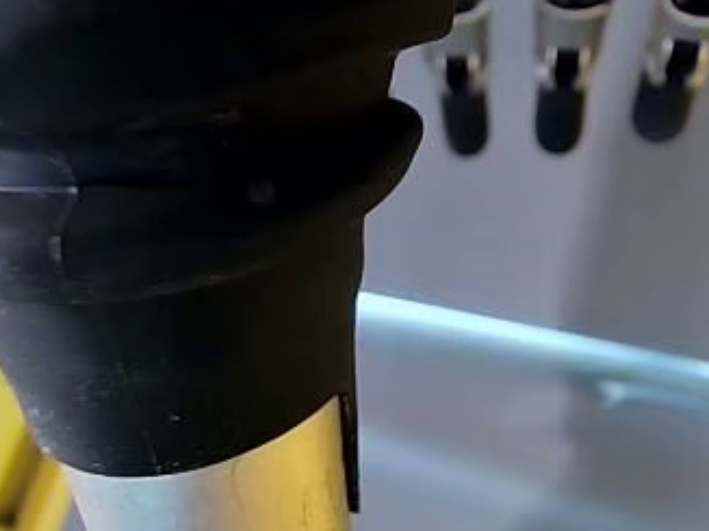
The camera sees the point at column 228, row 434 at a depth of 8.0 cm.
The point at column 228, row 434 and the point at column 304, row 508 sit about 1.9 cm from each other.
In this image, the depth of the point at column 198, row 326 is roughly 7.1 cm.
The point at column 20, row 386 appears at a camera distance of 8.0 cm.
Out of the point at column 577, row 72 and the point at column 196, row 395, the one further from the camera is the point at column 577, row 72.
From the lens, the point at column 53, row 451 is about 8.5 cm away.
